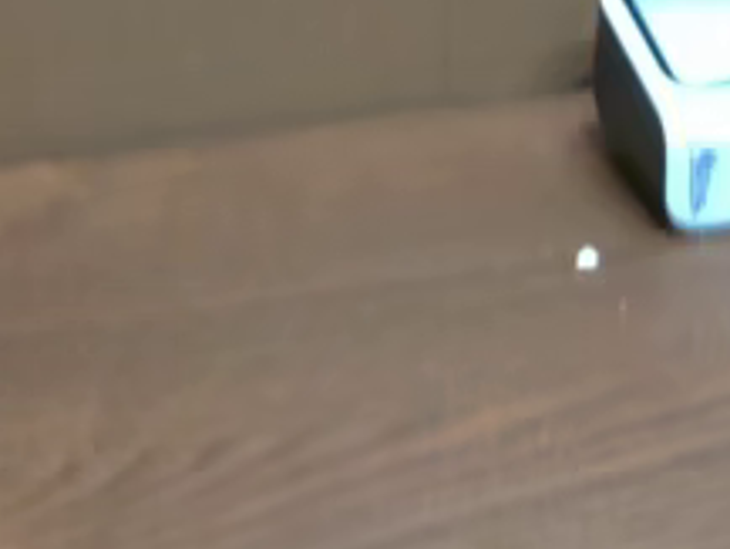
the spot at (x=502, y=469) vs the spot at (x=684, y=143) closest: the spot at (x=502, y=469)
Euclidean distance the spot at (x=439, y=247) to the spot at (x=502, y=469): 14.7 cm
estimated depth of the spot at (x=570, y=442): 42.4 cm
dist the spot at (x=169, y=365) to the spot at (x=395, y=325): 9.9 cm
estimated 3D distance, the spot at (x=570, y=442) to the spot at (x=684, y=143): 16.4 cm
